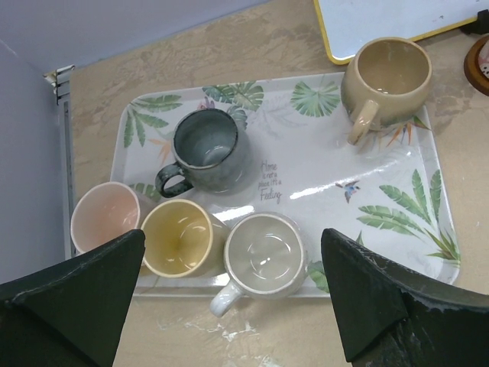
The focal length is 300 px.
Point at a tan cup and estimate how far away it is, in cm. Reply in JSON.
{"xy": [387, 76], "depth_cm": 39.3}
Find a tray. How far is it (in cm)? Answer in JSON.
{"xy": [377, 190], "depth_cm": 38.0}
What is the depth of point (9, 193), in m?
0.41
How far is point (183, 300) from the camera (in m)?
0.38
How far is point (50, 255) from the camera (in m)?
0.44
